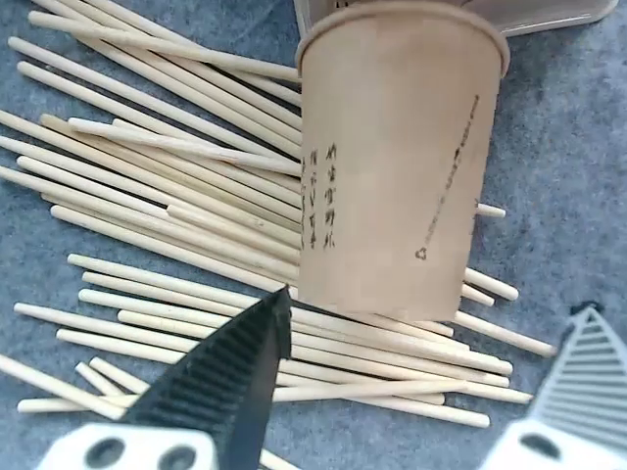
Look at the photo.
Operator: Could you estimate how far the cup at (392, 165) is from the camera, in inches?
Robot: 4.9in, roughly.
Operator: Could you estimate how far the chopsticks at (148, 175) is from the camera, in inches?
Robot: 7.7in, roughly.
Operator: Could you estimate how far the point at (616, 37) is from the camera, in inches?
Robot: 7.8in, roughly.
